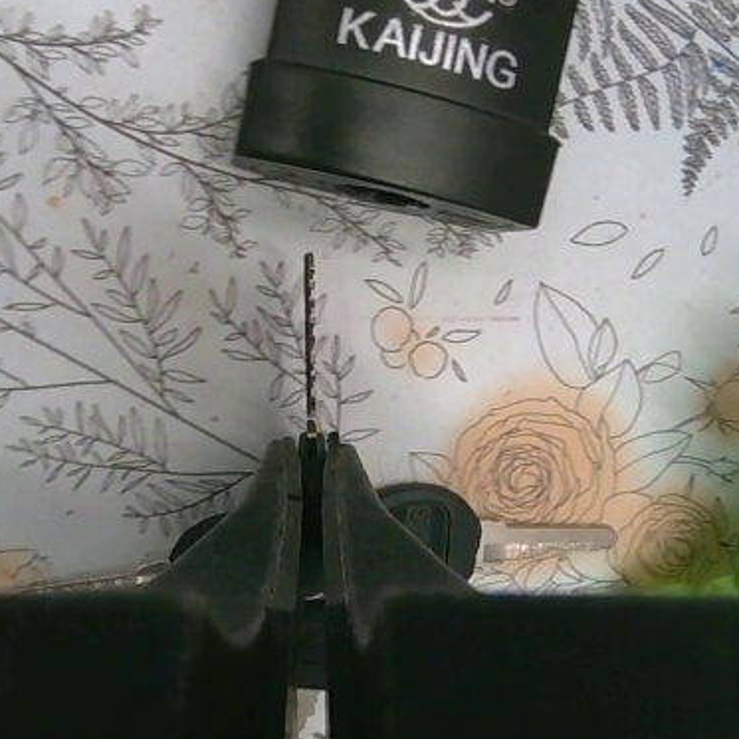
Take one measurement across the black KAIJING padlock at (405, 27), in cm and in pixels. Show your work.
Actual span ≈ 5.1 cm
Endpoints: (279, 4), (563, 58)
Span in the image = √((563 - 279)² + (58 - 4)²) = 289 px
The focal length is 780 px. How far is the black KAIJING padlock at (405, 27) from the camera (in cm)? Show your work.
Distance = focal length · actual span / span in the image = 780 · 5.1 / 289 = 13.8 cm
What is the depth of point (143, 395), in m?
0.161
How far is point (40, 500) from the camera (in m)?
0.162
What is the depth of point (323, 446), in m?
0.143
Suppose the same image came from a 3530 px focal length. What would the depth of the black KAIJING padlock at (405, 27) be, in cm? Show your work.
Distance = focal length · actual span / span in the image = 3530 · 5.1 / 289 = 62.3 cm
